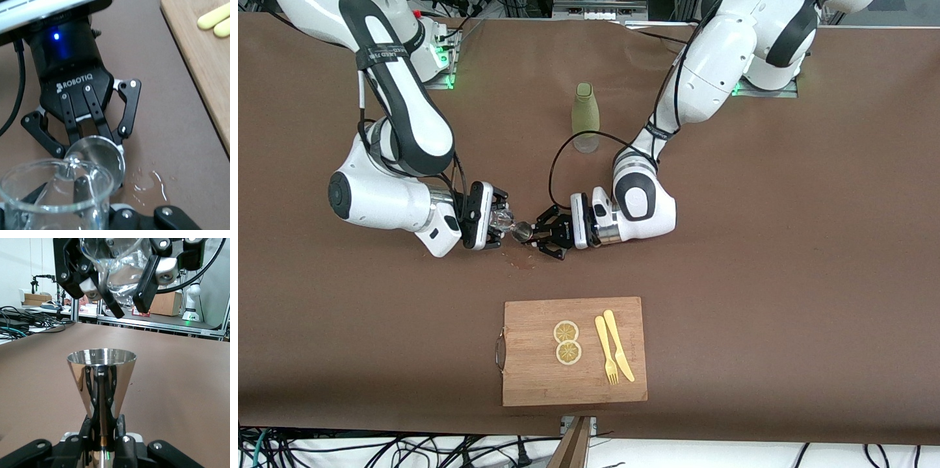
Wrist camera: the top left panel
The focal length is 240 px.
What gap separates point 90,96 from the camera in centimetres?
23.4

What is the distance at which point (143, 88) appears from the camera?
366mm

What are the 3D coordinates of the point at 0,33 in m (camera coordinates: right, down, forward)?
(-0.091, -0.065, 0.181)

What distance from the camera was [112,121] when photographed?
35.7cm

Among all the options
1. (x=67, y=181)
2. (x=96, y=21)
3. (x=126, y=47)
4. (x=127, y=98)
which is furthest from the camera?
(x=96, y=21)

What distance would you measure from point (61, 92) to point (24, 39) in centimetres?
6.6

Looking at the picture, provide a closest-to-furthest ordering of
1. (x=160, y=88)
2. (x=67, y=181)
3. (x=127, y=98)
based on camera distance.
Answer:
1. (x=67, y=181)
2. (x=127, y=98)
3. (x=160, y=88)

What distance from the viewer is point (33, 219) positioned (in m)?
0.100

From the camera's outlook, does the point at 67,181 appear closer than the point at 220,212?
Yes

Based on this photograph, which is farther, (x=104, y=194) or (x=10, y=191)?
(x=10, y=191)

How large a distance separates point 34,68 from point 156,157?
0.258m

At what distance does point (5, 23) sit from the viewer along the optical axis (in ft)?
0.587

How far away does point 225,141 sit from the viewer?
30.6 centimetres

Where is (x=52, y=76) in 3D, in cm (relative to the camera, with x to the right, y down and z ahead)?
(-6.3, -3.9, 23.9)

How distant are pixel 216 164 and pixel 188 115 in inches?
2.72

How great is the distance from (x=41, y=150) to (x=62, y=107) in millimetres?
155

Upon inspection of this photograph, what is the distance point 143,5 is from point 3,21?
302 millimetres

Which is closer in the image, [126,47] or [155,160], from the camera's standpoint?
[155,160]

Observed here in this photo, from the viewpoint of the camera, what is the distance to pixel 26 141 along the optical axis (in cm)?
37.2

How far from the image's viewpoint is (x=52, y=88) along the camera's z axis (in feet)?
0.790

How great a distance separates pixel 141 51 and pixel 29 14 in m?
0.235

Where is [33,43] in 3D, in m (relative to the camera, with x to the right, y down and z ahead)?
(-0.083, -0.072, 0.235)

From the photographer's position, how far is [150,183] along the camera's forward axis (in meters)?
0.319
